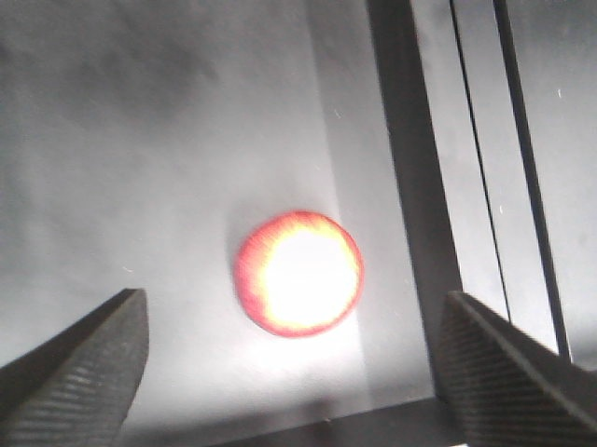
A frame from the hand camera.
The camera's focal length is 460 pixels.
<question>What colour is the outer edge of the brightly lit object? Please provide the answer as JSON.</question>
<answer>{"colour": "red"}</answer>
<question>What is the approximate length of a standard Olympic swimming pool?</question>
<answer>50 metres</answer>
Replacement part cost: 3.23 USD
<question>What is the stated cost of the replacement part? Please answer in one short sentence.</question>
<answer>The replacement part costs 3.23 USD.</answer>
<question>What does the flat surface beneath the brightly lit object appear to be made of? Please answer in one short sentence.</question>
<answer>It appears to be made of smooth metal or plastic.</answer>
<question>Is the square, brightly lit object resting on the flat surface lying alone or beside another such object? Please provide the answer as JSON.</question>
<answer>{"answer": "It is lying alone", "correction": "The brightly lit object is round, not square"}</answer>
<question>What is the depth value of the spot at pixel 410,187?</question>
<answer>30.8 cm</answer>
